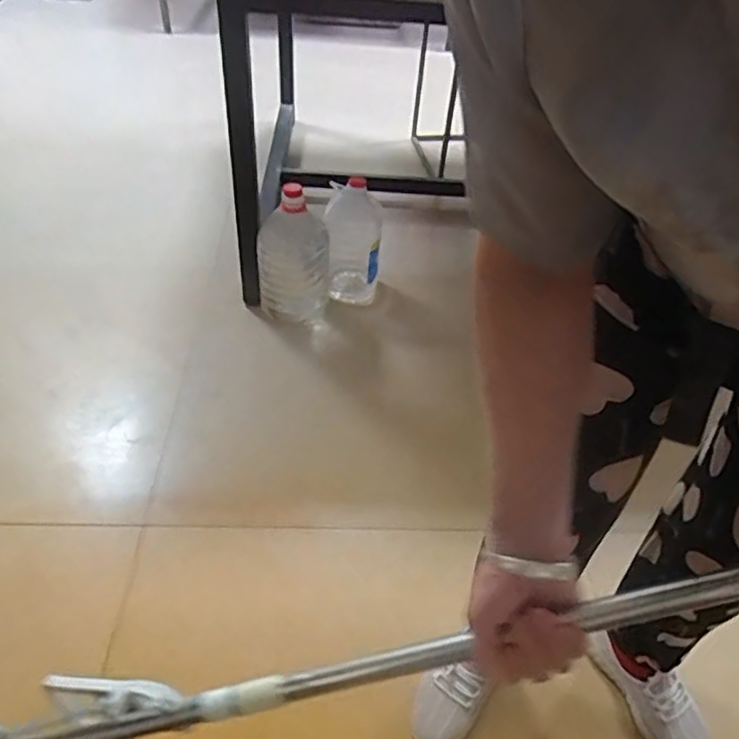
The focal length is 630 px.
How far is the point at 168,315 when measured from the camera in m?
1.56

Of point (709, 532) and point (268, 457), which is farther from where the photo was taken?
point (268, 457)

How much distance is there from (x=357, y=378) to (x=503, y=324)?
1.01 metres

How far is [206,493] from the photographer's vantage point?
3.948ft

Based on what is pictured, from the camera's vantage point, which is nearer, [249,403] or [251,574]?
[251,574]

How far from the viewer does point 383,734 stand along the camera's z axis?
89.7 cm

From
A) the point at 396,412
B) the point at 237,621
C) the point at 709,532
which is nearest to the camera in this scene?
the point at 709,532

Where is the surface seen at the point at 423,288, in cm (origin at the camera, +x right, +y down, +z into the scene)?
(14.1, -21.0, 162.4)

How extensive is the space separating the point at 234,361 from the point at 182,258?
41.2 centimetres

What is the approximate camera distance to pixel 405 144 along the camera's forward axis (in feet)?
7.83

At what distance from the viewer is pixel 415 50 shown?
8.035ft

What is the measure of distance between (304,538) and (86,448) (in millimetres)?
466

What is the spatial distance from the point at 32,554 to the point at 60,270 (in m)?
0.84

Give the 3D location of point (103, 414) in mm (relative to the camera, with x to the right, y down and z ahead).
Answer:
(-562, 95, 1320)

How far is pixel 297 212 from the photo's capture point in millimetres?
1405

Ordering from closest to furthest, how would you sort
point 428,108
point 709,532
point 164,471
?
point 709,532, point 164,471, point 428,108

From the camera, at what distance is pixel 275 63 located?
87.29 inches

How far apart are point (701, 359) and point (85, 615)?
1035 mm

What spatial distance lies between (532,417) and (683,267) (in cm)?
15.6

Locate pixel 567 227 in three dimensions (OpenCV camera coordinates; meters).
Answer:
(0.108, -0.077, 0.342)

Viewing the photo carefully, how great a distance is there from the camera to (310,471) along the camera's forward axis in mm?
1272

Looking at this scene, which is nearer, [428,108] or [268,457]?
[268,457]

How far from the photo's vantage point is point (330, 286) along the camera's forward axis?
162.1 centimetres
